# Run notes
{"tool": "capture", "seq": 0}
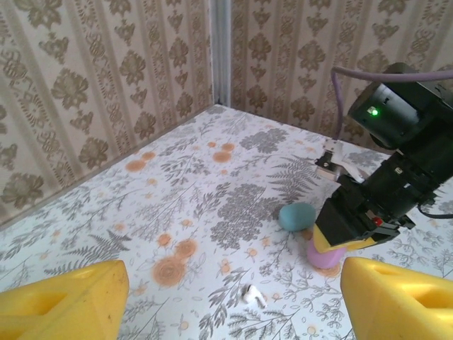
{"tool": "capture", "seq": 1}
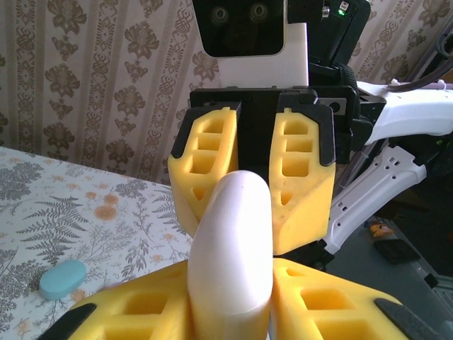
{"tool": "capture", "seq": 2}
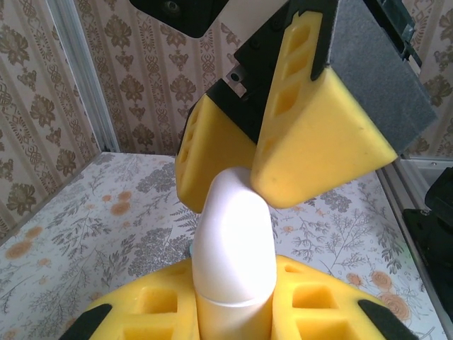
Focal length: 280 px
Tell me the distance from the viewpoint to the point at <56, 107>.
64.6 cm
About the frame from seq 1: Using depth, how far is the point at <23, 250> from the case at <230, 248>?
48.4 cm
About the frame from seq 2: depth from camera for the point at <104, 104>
75.3 cm
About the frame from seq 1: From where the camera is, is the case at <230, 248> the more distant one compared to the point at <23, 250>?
no
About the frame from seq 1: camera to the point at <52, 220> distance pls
47.9 cm
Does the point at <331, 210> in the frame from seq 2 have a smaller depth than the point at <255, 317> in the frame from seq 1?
no
